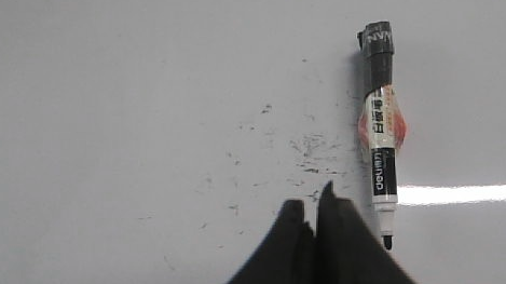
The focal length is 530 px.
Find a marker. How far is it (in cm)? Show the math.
Location: (380, 124)
Edge pixels: (360, 135), (404, 135)
Size in pixels = 404 − 360 = 44 px
Actual size ≈ 2.7 cm
Depth = focal length × actual size ÷ size in pixels = 530 × 2.7 ÷ 44 = 32.5 cm
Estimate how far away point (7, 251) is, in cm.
33.1
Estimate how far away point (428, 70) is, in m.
0.348
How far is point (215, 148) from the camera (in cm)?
34.1
